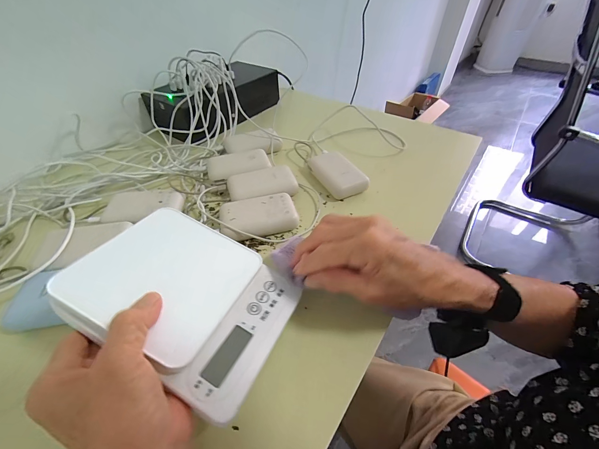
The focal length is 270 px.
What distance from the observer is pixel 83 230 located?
338 millimetres

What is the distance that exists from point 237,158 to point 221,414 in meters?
0.37

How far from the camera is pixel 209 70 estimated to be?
502 millimetres

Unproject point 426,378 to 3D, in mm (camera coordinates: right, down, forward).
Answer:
(229, 278, 478)

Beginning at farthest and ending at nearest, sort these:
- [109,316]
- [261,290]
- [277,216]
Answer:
1. [277,216]
2. [261,290]
3. [109,316]

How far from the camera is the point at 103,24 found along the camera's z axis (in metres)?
0.58

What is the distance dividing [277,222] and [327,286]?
0.454 feet

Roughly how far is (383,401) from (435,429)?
0.09 metres

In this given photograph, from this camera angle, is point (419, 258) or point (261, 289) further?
point (261, 289)

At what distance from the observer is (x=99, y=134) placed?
0.53m

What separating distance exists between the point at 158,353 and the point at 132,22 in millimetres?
730

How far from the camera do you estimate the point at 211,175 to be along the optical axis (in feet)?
1.44

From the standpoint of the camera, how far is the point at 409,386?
1.492ft

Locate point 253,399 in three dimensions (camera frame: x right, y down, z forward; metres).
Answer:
(-0.040, 0.152, 0.230)

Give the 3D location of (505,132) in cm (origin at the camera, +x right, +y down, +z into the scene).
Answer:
(160.6, -71.6, 206.3)

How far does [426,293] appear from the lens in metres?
0.21

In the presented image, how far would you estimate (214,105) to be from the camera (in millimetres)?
497

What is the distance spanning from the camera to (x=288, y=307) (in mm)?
255

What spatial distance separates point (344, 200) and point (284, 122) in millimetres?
391

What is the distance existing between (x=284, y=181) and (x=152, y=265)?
0.748 feet

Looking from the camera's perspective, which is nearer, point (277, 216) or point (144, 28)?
point (277, 216)

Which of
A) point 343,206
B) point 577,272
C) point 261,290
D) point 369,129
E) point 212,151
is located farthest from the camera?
point 577,272

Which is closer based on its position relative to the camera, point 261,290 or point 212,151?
point 261,290
